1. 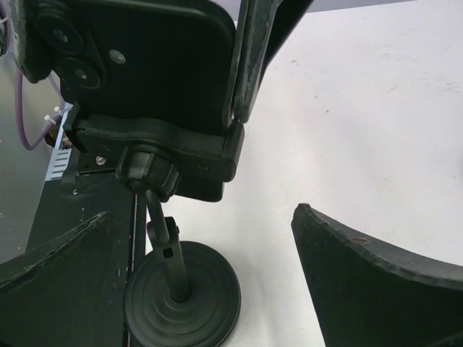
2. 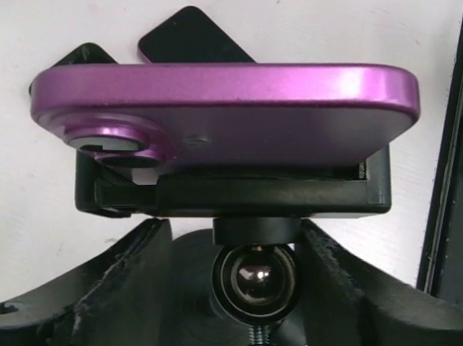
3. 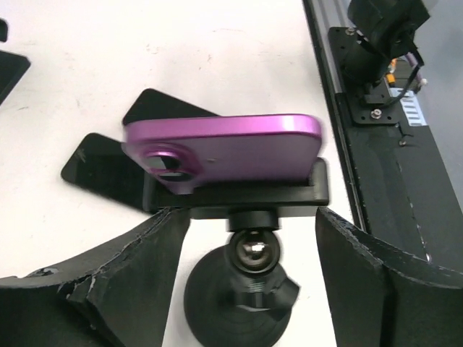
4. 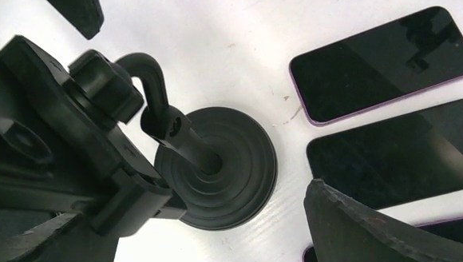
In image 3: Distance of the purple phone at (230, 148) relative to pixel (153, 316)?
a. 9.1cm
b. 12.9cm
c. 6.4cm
c
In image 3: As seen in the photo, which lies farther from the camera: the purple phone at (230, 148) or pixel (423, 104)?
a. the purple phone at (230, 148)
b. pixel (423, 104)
b
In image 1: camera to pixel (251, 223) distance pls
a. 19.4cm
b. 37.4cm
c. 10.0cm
b
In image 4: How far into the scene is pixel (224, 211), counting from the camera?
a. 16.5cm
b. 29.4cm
b
